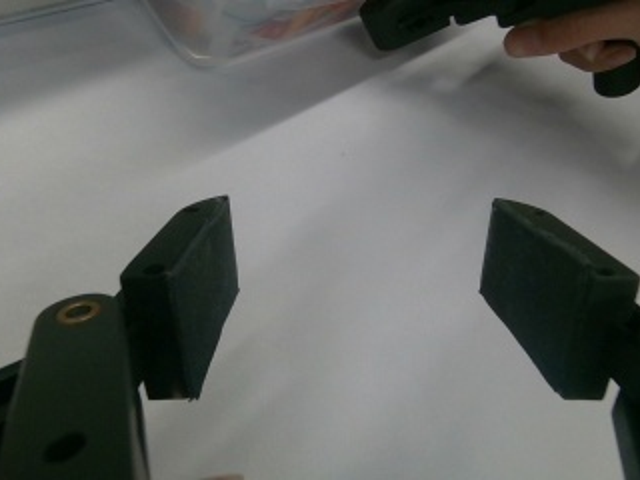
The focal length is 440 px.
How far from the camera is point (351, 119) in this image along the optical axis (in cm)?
21.6

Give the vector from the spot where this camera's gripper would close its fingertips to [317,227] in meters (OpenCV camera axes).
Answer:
(-0.009, -0.001, 0.071)

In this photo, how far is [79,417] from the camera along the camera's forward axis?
54 mm

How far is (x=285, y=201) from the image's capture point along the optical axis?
181mm

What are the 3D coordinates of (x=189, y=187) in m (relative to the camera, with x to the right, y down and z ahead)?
(-0.052, -0.021, 0.173)

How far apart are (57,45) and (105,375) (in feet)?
0.614

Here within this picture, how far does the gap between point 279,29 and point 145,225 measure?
0.121 meters

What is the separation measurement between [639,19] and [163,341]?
238 millimetres

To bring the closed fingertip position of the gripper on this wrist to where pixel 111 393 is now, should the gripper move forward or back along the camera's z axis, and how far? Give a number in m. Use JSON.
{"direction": "back", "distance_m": 0.050}

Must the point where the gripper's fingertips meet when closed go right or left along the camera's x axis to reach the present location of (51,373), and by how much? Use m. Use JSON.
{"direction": "left", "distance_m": 0.045}

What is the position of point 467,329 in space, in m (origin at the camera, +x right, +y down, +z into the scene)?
(0.059, 0.036, 0.173)

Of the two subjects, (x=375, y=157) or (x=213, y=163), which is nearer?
(x=213, y=163)

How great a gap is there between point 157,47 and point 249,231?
10.7 cm

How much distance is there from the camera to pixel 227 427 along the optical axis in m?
0.133

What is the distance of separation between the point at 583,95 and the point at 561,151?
0.225 feet

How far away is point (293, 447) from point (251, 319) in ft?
0.143

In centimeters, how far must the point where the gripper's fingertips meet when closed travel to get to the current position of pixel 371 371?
7.0

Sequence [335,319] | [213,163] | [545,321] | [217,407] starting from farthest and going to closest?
[213,163], [335,319], [217,407], [545,321]

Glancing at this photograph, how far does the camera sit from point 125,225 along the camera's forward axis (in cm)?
15.8

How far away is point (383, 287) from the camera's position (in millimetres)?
173

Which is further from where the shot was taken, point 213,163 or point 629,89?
point 629,89

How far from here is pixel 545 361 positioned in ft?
0.273

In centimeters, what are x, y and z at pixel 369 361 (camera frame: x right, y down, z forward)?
(1.8, 4.4, 15.6)

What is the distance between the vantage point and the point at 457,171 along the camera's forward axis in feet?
0.711

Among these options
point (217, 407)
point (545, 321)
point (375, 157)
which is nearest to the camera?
point (545, 321)

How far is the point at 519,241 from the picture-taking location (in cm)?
9.3
